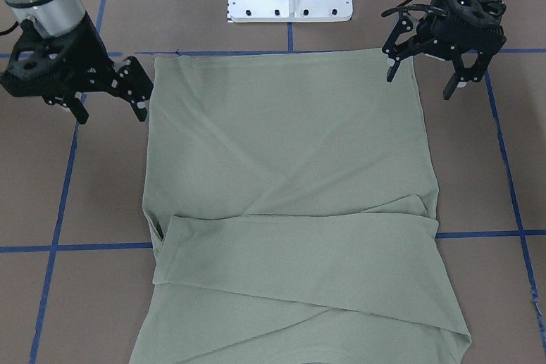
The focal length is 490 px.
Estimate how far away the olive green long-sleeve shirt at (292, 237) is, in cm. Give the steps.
Edges: (147, 237), (436, 237)
Real span ~ 48.3 cm
Apparent span = 436 - 147 = 289 px
Distance from the camera = focal length * real span / apparent span = 490 * 48.3 / 289 = 81.9 cm
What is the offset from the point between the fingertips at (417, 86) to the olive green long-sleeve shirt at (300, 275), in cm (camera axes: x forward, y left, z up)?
6.6, 18.0, -29.9
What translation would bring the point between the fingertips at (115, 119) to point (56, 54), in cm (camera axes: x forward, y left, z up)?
-15.9, 0.0, 5.7
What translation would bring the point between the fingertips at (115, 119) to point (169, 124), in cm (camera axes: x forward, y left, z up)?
18.4, -2.2, 1.1
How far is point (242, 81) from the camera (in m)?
0.962
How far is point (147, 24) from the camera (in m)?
1.013
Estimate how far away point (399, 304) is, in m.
0.788
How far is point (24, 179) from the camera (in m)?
0.858
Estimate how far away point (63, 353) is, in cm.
74.8
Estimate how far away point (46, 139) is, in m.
0.890
